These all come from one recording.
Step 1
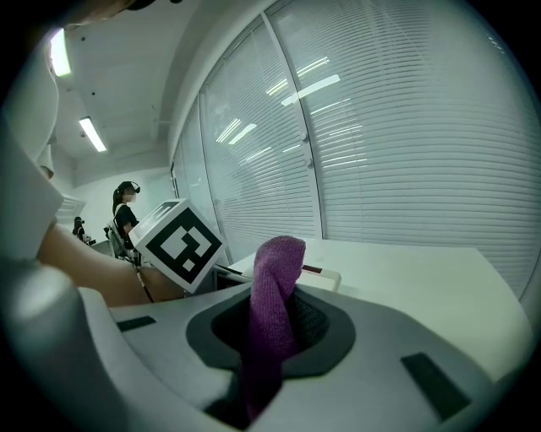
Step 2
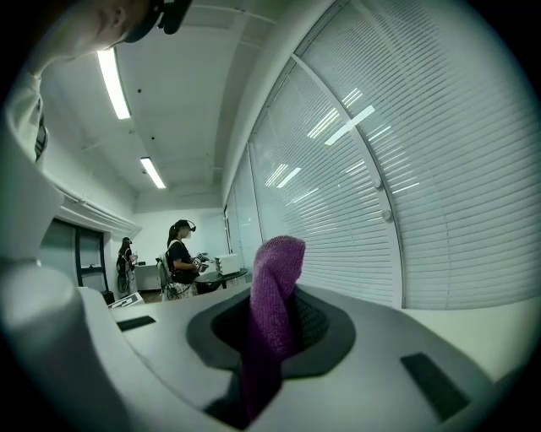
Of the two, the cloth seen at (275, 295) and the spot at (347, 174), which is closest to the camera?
The cloth seen at (275, 295)
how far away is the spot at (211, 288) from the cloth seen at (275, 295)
262 cm
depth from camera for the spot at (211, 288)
206 cm
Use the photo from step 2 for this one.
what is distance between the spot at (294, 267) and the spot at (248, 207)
165 cm
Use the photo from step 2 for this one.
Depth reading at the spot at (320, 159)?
59 cm
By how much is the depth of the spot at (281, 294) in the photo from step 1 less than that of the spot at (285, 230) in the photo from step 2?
86 cm
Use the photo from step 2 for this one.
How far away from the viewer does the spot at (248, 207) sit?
168 cm
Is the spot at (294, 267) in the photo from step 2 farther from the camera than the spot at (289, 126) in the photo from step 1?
No
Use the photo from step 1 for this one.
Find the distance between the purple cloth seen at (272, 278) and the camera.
6 cm
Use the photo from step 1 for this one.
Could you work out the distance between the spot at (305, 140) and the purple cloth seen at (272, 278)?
55 cm
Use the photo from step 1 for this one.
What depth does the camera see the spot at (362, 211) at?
42 cm
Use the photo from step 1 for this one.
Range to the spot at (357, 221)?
44 cm
